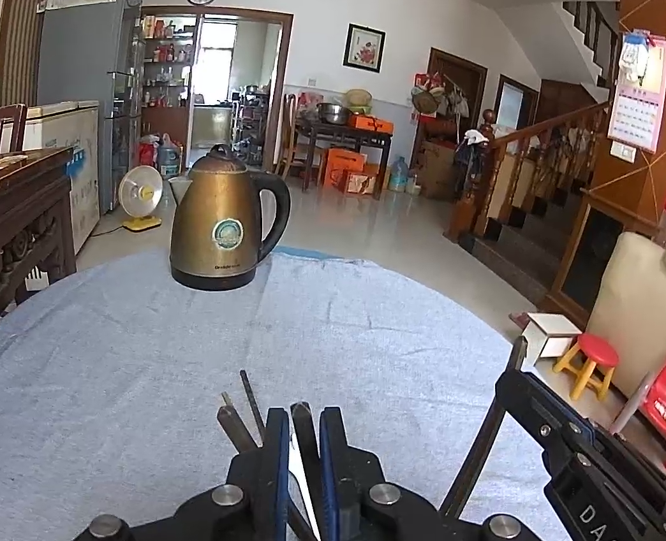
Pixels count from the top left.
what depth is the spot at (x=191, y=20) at Approx. 3.52 m
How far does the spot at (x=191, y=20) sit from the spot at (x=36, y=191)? Approx. 4.07 m
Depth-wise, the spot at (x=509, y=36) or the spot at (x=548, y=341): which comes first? The spot at (x=548, y=341)
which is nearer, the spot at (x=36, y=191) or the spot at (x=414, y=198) The spot at (x=36, y=191)
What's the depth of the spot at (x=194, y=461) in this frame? Approx. 0.32 m
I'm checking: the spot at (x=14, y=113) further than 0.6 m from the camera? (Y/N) Y
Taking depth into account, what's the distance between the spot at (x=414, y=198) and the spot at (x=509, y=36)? Approx. 2.93 m
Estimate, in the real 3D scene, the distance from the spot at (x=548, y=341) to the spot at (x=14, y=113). Approx. 2.31 m
